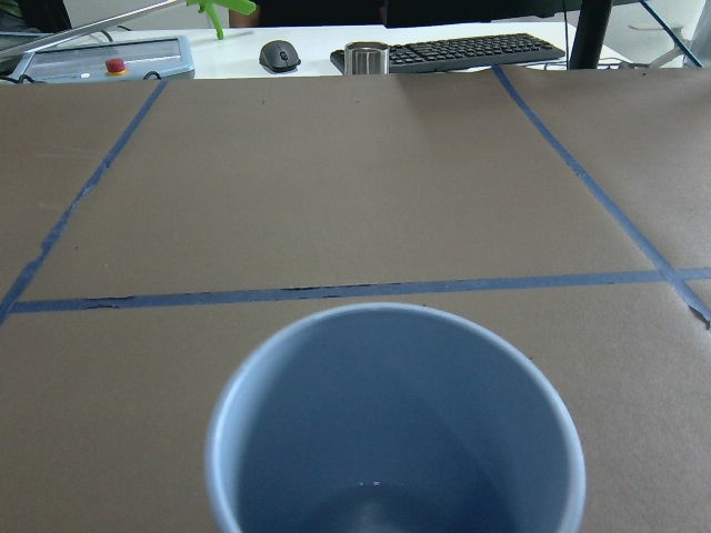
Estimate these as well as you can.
<question>The spot at (156, 47) is it farther from camera than the spot at (299, 149)?</question>
<answer>yes</answer>
<question>Is it the case that the spot at (679, 410) lies farther from the camera than the spot at (553, 292)?</question>
<answer>no</answer>
<question>Report the depth value at the spot at (681, 388). [centimeters]</question>
<answer>approximately 25.0 centimetres</answer>
<question>Work out how far the spot at (127, 294) is from the camera's viewpoint. [centimeters]</question>
<answer>approximately 30.7 centimetres</answer>
<question>What's the depth of the spot at (134, 492) in this frame (centimeters)?</question>
<answer>approximately 20.9 centimetres</answer>
<question>Give the 3D distance separating the spot at (553, 292) and the spot at (299, 149). [centimeters]</question>
<answer>approximately 26.1 centimetres</answer>
